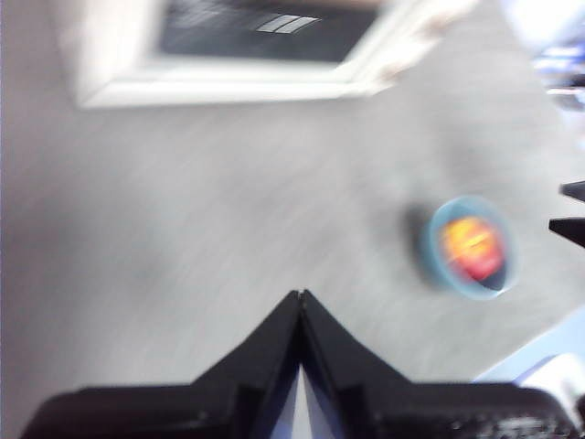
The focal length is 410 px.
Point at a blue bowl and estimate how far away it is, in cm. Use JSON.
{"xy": [463, 206], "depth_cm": 51.4}
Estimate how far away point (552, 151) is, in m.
0.76
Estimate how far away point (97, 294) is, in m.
0.34
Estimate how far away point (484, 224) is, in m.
0.50
